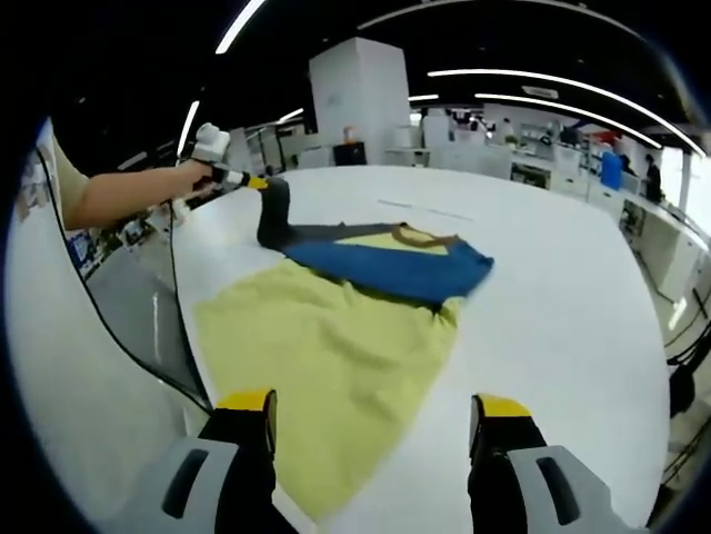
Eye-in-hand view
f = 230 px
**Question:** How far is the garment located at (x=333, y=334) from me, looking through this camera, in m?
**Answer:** 0.244 m

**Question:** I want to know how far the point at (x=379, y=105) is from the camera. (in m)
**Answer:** 2.427 m

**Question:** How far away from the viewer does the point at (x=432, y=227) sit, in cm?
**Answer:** 45.6 cm

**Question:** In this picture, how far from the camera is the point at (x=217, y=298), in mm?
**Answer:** 339 mm

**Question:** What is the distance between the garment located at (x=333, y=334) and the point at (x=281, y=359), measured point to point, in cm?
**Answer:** 6.3 cm

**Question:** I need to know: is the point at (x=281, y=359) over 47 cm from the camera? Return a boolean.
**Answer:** false

